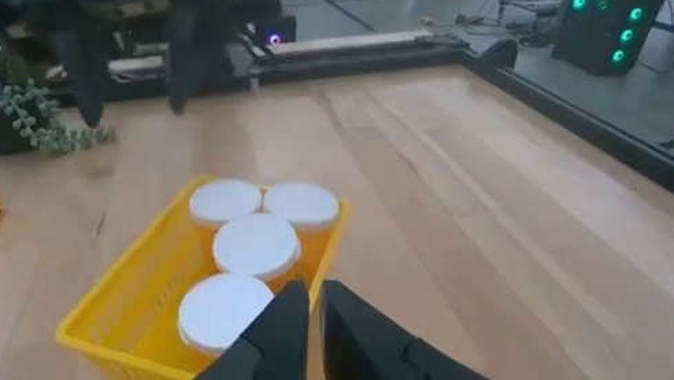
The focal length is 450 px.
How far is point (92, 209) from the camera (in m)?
0.39
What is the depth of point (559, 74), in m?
3.09
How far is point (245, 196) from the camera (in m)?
0.27
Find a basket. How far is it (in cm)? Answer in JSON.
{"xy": [118, 328], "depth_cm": 24.3}
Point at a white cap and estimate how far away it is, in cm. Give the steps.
Position in the image: (228, 299)
Edge pixels: (186, 343), (247, 276)
Size in the image = sqrt((247 - 186)^2 + (343 - 276)^2) = 91 px
True size ≈ 4.4 cm
Distance = focal length * true size / size in the image = 450 * 4.4 / 91 = 21.8 cm
